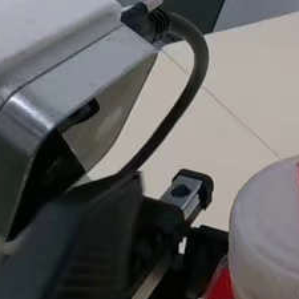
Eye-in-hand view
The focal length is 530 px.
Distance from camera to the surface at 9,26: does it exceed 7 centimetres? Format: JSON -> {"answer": true}
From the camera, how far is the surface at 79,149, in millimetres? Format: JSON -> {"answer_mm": 118}
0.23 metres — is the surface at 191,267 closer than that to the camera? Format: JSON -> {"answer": true}
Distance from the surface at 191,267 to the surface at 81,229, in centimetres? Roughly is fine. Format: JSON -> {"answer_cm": 8}
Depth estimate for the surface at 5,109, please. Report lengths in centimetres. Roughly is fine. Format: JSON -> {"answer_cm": 9}
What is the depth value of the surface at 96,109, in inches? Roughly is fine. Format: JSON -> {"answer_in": 4}
